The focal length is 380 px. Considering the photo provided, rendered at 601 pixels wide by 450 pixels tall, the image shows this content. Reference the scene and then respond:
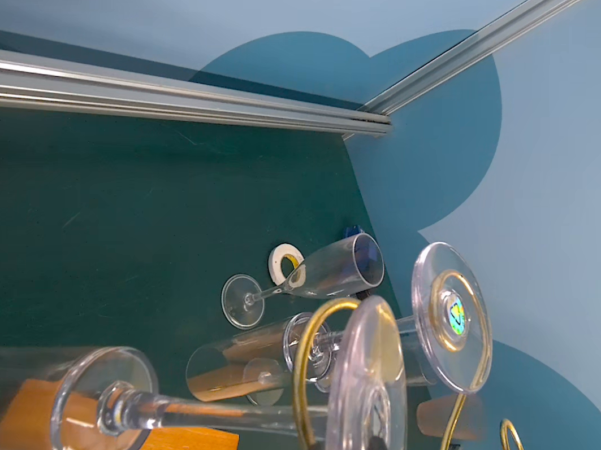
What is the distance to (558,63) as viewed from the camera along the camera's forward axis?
0.598m

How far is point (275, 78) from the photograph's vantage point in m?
0.579

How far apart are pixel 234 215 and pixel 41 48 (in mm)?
260

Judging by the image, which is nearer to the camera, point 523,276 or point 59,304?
point 59,304

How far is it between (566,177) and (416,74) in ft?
1.069

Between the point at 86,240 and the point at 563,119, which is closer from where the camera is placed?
the point at 86,240

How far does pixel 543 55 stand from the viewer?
61.1cm

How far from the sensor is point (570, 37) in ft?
1.914

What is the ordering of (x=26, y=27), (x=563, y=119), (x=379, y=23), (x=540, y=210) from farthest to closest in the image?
(x=540, y=210) > (x=563, y=119) > (x=379, y=23) > (x=26, y=27)

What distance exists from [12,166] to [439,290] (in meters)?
0.396

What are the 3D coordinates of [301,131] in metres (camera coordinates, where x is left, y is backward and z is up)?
(-0.007, -0.714, 0.157)

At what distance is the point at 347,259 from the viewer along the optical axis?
38.2 centimetres

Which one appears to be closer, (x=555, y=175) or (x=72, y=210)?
(x=72, y=210)

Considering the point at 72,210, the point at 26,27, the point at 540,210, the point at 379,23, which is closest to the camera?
the point at 26,27

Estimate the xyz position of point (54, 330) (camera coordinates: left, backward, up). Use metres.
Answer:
(0.217, -0.366, -0.089)

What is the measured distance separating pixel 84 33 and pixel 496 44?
61.8 centimetres

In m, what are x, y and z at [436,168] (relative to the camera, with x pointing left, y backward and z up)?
(-0.283, -0.756, 0.104)

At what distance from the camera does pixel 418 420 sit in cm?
71.7

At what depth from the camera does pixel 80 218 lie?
0.410 metres

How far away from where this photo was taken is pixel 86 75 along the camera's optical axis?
14.87 inches

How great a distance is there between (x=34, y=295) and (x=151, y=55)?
0.248 m

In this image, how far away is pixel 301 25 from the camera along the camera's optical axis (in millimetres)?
470

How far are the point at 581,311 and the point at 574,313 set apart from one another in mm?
11
